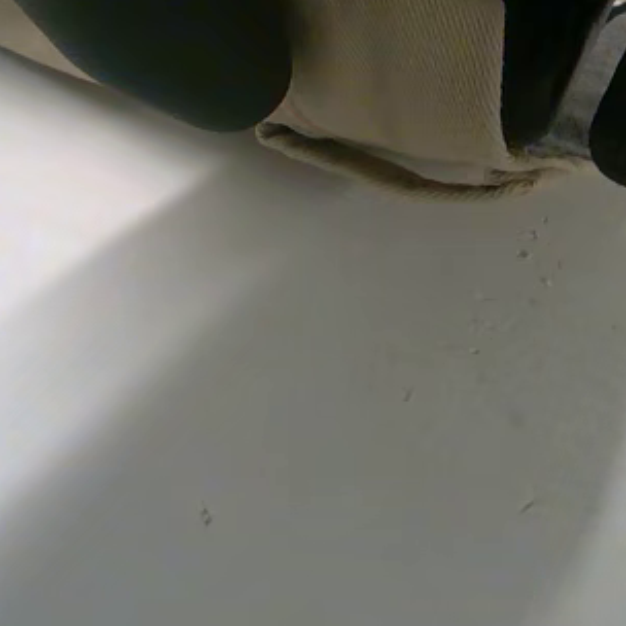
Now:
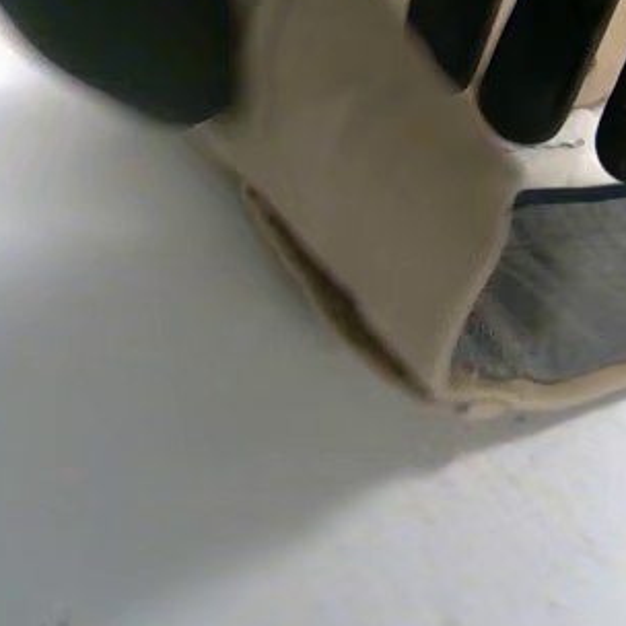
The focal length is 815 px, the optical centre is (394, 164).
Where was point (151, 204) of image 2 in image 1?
[150, 188]
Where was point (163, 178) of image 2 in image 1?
[151, 164]
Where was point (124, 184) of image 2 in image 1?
[121, 179]
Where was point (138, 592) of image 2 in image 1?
[258, 477]
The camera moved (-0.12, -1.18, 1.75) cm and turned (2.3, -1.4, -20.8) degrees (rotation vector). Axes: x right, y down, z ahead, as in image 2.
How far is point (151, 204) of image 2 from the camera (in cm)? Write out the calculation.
Same point in image 1: (150, 188)
Lens distortion: small
Without the rotation = (150, 188) rotated by (-2.3, 1.4, 20.8) degrees = (173, 136)
Parallax in y = 136 - 204 = -68 px
Pixels from centre = 136 - 164 = -28 px
Depth = (focal length · move down - pixels from centre · move ahead) / parallax = (815 · (-1.18) - (-28) · 1.75) / (-68) = (-961.7 - (-49)) / (-68) = -912.7 / (-68) = 13.4 cm
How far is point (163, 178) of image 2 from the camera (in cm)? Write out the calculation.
Same point in image 1: (151, 164)
Lens distortion: small
Without the rotation = (151, 164) rotated by (-2.3, 1.4, 20.8) degrees = (182, 114)
Parallax in y = 114 - 178 = -64 px
Pixels from centre = 114 - 164 = -50 px
Depth = (focal length · move down - pixels from centre · move ahead) / parallax = (815 · (-1.18) - (-50) · 1.75) / (-64) = (-961.7 - (-87.5)) / (-64) = -874.2 / (-64) = 13.7 cm
